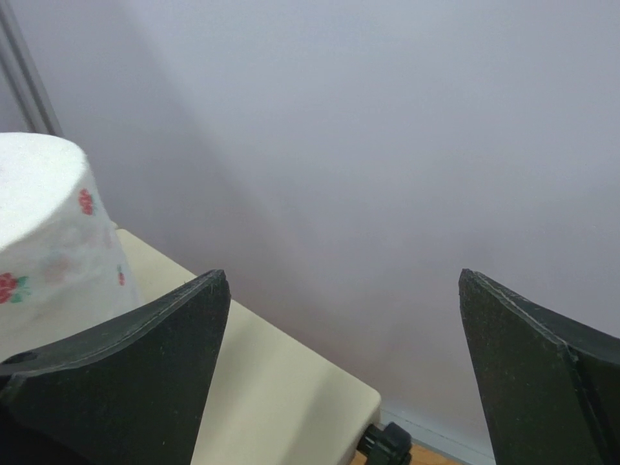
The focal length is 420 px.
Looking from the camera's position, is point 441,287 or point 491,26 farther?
point 441,287

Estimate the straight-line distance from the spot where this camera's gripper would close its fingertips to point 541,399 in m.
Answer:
0.079

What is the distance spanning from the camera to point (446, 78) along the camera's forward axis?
34.5cm

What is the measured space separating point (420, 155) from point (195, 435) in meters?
0.334

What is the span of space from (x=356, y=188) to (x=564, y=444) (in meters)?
0.390

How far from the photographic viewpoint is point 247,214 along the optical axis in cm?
56.1

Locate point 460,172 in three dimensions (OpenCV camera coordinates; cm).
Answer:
(14.3, -5.7, 38.2)

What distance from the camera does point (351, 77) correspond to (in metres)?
0.386

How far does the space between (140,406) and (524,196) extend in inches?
14.36

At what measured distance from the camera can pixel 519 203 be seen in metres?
0.370

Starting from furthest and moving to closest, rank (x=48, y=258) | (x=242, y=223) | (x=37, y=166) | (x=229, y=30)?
1. (x=242, y=223)
2. (x=229, y=30)
3. (x=37, y=166)
4. (x=48, y=258)

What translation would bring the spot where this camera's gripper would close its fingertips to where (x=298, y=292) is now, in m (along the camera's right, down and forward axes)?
(-0.027, 0.069, 0.449)

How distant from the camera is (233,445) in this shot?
0.616ft

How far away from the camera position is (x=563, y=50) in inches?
11.50

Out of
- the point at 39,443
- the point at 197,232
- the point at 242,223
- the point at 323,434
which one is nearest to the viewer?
the point at 39,443

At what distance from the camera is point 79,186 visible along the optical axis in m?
0.151

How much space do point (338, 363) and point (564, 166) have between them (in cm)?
43.7

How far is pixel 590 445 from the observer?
64 millimetres

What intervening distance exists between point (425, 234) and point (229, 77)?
0.271 meters

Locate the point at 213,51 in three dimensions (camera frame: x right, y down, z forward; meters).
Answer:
(-0.101, -0.192, 0.450)

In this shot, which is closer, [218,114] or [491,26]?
[491,26]

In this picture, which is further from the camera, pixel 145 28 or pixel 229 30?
pixel 145 28

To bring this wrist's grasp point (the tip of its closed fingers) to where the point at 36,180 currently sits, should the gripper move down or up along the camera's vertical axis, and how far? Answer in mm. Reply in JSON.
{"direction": "up", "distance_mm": 35}

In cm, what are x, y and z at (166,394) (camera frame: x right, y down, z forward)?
(-3.4, 3.9, 10.4)

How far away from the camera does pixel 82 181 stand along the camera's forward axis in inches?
6.03

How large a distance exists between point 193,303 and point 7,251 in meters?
0.057

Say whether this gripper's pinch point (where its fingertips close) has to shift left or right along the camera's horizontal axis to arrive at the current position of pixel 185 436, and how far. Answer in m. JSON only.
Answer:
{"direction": "left", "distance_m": 0.045}
